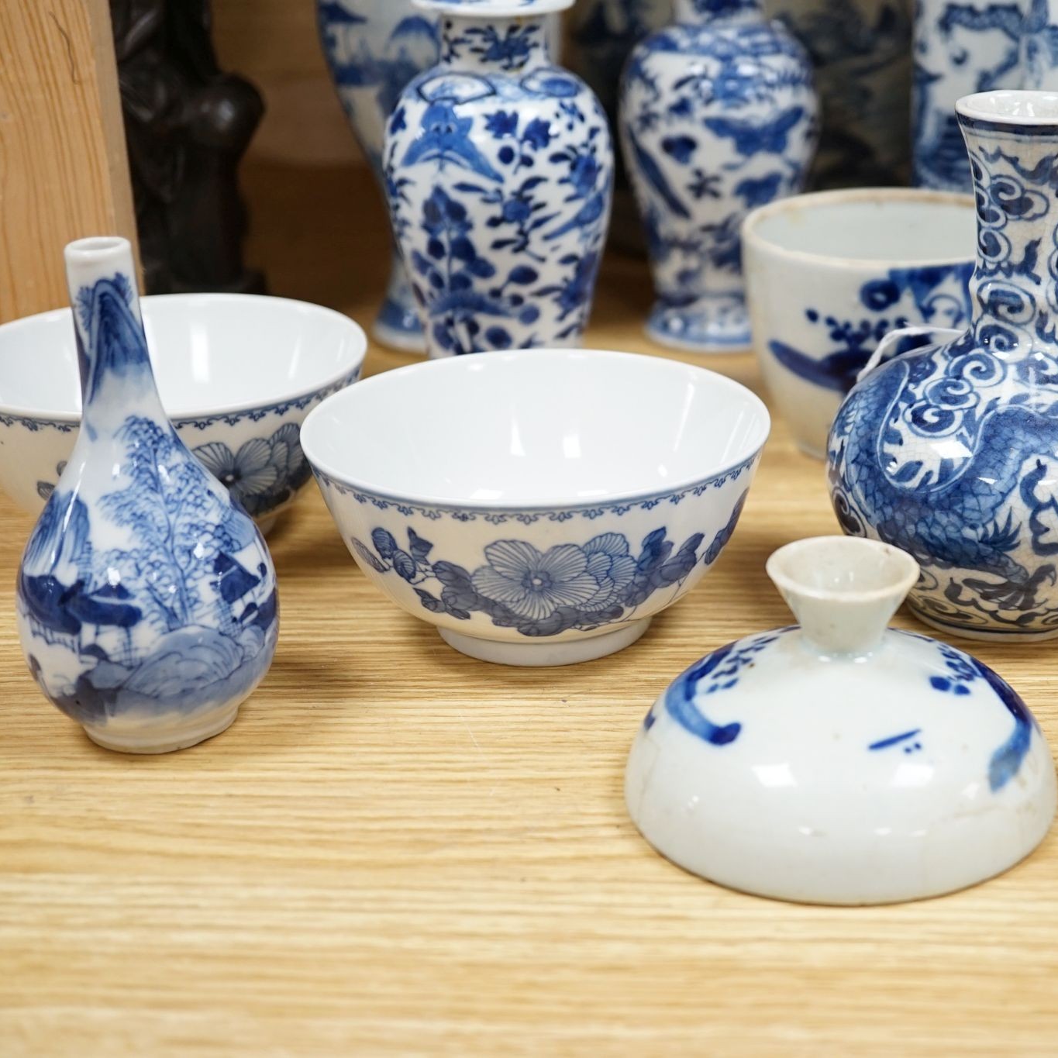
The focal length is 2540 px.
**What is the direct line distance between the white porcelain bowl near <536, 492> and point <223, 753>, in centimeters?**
13.5 cm

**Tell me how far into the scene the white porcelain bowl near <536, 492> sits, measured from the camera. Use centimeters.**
72.8 cm

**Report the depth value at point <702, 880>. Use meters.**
0.584 m

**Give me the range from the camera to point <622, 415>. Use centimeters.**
73.5 cm

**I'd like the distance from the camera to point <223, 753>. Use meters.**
0.634 m

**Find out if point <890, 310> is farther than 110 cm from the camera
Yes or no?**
no

